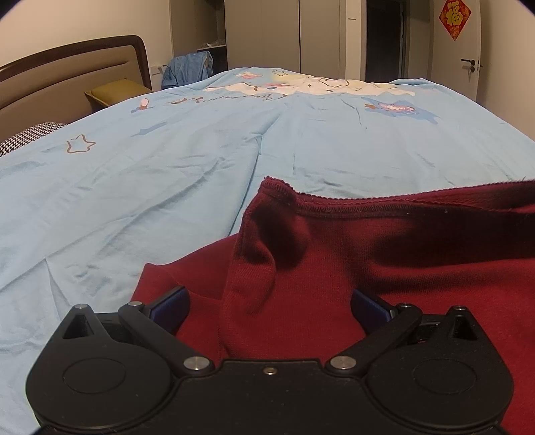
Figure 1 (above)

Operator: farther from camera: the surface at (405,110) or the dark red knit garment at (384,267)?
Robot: surface at (405,110)
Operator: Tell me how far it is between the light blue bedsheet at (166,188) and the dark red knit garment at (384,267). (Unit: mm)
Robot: 215
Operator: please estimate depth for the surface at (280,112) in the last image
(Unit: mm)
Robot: 521
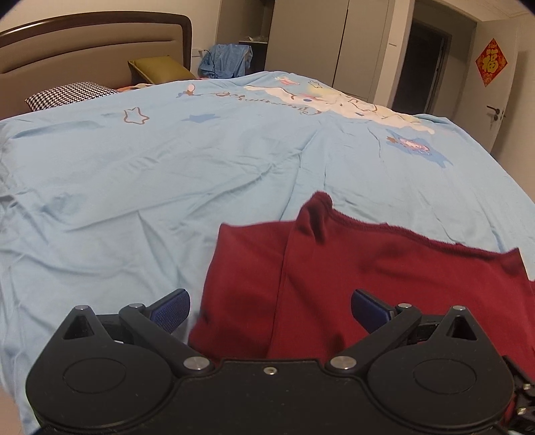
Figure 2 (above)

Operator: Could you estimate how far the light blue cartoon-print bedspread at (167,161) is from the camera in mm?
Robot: 370
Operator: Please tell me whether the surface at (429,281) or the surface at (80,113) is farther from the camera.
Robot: surface at (80,113)
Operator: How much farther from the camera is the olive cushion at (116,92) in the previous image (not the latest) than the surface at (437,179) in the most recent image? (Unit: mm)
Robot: 654
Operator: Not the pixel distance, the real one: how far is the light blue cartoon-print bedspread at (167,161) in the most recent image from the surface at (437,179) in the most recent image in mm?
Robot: 600
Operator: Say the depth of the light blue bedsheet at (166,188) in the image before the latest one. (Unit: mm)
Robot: 242
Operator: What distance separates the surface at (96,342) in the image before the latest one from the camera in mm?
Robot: 57
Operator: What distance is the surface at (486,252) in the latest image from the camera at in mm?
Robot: 274
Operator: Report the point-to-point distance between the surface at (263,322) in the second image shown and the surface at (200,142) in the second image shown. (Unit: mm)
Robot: 390
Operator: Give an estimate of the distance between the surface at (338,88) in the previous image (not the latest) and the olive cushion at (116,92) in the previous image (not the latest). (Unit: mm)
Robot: 1311
